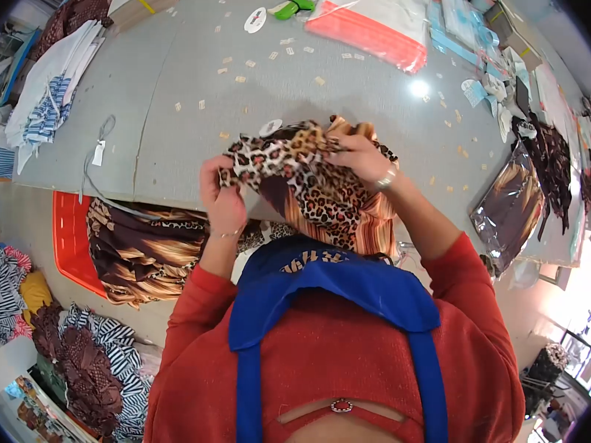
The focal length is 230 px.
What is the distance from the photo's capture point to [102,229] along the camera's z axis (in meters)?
0.513

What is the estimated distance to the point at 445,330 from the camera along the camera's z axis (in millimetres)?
164

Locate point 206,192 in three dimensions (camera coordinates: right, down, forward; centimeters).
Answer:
(-12.0, -3.9, 28.8)

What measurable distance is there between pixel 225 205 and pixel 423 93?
550 millimetres

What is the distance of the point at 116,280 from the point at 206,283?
56.6 cm

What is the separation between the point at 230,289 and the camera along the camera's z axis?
332 millimetres

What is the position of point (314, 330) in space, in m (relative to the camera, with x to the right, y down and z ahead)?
(0.018, 0.103, 0.198)

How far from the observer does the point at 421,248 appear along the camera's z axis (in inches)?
12.93

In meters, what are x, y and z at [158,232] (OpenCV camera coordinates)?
(-0.376, 0.028, 0.544)

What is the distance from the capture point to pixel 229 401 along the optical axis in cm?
14.3

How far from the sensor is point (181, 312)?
12.38 inches

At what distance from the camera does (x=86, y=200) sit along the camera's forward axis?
605 millimetres

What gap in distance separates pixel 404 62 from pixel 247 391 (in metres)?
0.708

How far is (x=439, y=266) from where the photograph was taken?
1.017 feet

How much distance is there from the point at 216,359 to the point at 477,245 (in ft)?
2.243

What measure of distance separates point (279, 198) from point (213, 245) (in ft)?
0.406

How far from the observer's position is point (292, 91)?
45.8cm
